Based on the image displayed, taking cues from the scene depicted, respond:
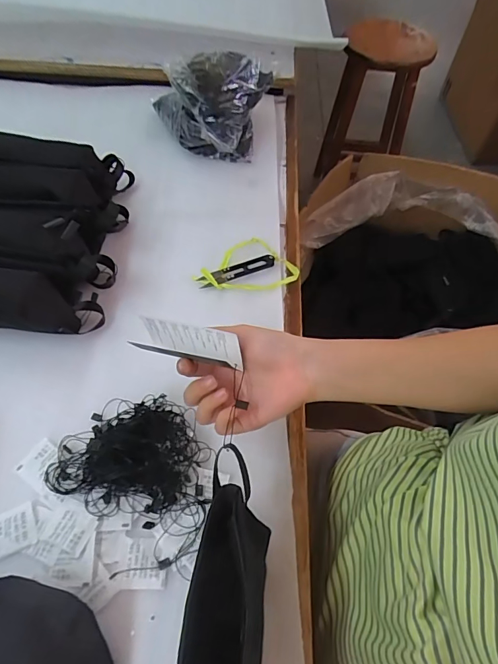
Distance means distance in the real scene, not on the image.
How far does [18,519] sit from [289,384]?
27.5 centimetres

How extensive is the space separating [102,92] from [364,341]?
64.9 centimetres

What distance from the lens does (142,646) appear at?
1.090ft

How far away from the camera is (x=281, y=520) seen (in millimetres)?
387

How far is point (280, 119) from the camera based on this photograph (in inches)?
29.08

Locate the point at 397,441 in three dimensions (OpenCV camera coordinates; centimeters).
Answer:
(16.2, 12.0, 45.8)

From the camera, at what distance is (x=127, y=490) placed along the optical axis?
38.2 cm

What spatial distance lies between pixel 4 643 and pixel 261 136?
680 millimetres

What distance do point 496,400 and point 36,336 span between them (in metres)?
0.47

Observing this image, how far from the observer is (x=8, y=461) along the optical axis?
1.337 feet

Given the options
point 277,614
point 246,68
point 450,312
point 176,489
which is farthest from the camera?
point 450,312

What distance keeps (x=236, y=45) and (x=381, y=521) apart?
0.79 meters

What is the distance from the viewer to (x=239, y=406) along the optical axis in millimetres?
352

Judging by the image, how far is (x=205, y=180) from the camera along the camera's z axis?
61.7 cm

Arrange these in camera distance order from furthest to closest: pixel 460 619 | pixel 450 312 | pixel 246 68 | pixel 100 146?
1. pixel 450 312
2. pixel 100 146
3. pixel 246 68
4. pixel 460 619

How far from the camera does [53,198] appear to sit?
1.613 ft

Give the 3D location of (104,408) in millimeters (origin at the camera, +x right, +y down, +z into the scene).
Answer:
(-151, 80, 437)

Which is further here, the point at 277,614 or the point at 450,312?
the point at 450,312

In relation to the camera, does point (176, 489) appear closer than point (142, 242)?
Yes

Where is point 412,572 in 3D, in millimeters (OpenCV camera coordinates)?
(122, 179, 312)

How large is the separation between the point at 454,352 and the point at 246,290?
256mm

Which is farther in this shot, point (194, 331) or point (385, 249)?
point (385, 249)

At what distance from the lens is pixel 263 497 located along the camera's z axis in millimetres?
402
